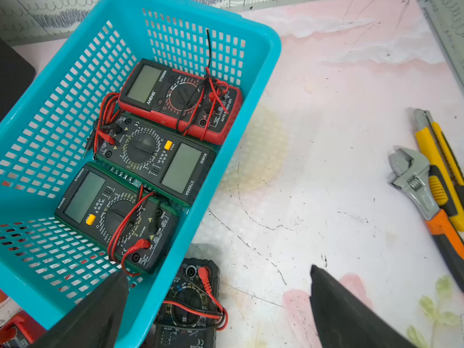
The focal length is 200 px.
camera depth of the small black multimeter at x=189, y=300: 21.9 cm.
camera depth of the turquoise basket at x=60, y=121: 25.2 cm.
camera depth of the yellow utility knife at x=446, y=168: 27.7 cm.
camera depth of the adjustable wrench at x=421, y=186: 27.9 cm.
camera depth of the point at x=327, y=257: 26.6 cm.
